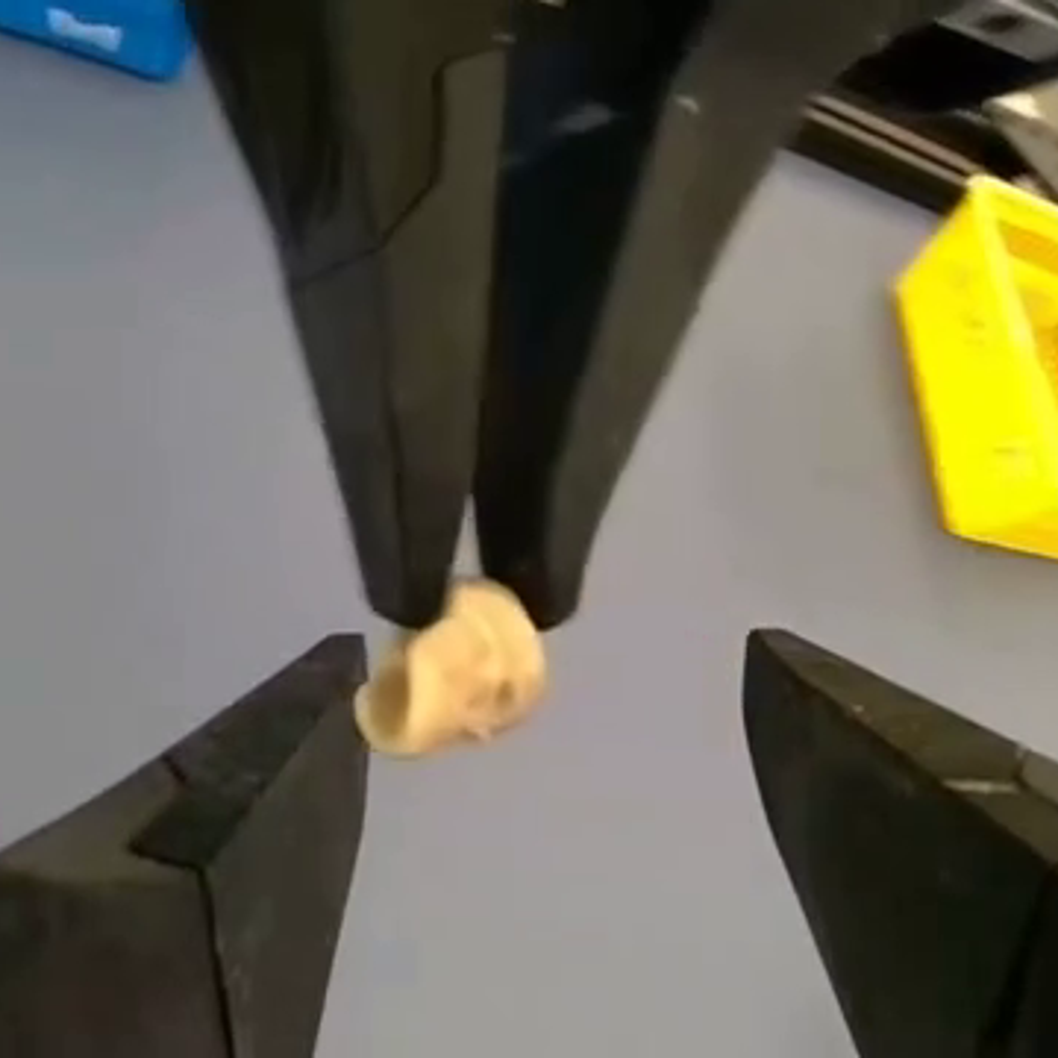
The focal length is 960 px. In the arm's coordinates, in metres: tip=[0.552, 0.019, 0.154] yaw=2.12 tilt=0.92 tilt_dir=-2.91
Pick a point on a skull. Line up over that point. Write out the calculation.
Skull: at (454, 671)
Where the gripper would land: (276, 875)
Offset right in the picture ≈ -0.018 m, ignoring height (the point only appears right of the landing spot because of the viewpoint)
Offset up in the picture ≈ -0.005 m, ignoring height (the point only appears above the landing spot because of the viewpoint)
Picture right, in the arm's axes = (cos(yaw), sin(yaw)) = (cos(2.12), sin(2.12)) = (-0.522, 0.853)
Picture up, in the arm's axes = (-sin(yaw), cos(yaw)) = (-0.853, -0.522)
Move = offset right × picture right + offset up × picture up = -0.018 × (-0.522, 0.853) + (-0.005) × (-0.853, -0.522) = (0.014, -0.013) m
Goal = tip + move = (0.552, 0.019) + (0.014, -0.013) = (0.566, 0.006) m
Length of the move = √(0.014² + (-0.013)²) = 0.019 m
Already lined up (within 0.02 m)? 0.019 < 0.02, so yes
